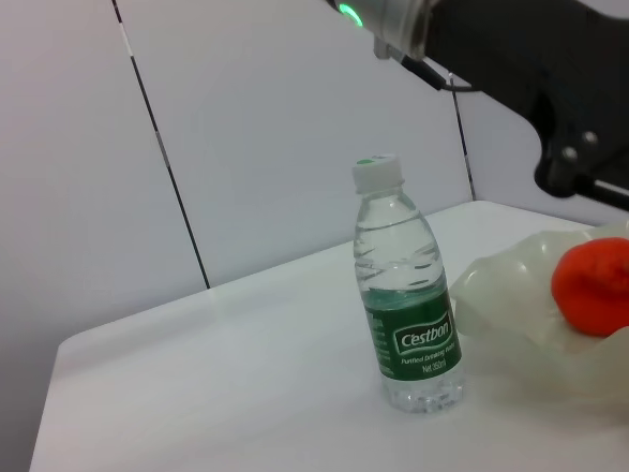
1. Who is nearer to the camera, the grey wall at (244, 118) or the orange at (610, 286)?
The orange, by the look of it.
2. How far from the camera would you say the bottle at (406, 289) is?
The depth is 42.5 cm.
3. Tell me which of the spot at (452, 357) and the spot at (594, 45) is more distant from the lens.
The spot at (452, 357) is further.
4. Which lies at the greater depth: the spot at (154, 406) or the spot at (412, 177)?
Probably the spot at (412, 177).
